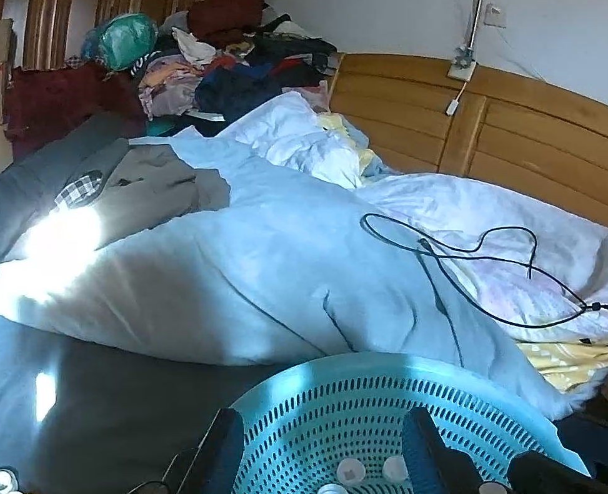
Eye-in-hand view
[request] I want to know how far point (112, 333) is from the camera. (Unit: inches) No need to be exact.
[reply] 20 inches
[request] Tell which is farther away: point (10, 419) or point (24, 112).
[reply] point (24, 112)
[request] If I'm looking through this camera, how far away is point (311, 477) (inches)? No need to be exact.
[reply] 13 inches
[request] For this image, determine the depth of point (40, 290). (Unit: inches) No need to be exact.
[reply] 21 inches
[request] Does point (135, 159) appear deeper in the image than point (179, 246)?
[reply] yes
